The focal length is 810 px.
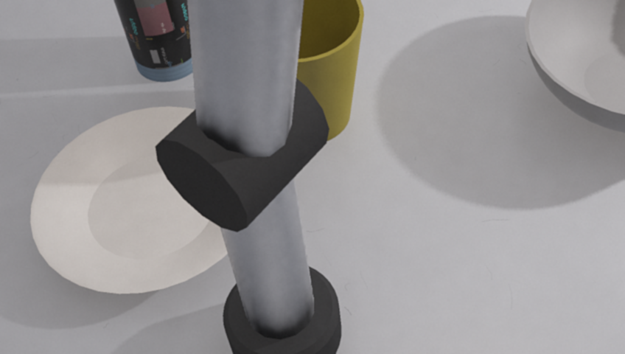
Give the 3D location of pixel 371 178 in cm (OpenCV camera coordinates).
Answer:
(4.3, 0.1, 59.8)

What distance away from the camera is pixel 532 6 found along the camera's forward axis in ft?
2.023

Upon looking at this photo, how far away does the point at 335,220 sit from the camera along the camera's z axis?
0.577 meters

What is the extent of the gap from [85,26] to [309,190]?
28.3cm

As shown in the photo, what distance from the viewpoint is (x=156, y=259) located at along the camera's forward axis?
563 millimetres

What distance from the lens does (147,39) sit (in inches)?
25.28

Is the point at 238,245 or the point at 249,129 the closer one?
the point at 249,129

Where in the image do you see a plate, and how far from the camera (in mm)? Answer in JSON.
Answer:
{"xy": [121, 210], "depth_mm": 593}

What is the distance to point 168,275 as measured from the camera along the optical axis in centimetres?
54.1

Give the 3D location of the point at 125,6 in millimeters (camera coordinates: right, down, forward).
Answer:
(-143, -130, 620)

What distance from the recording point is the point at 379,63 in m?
0.672

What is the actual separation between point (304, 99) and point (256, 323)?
0.548 feet

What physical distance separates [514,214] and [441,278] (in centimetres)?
7.3

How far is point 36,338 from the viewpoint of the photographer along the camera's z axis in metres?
0.538

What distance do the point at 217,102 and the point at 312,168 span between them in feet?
0.961

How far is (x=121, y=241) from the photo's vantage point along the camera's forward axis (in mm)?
576

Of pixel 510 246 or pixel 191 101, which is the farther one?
pixel 191 101

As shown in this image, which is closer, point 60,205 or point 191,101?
point 60,205
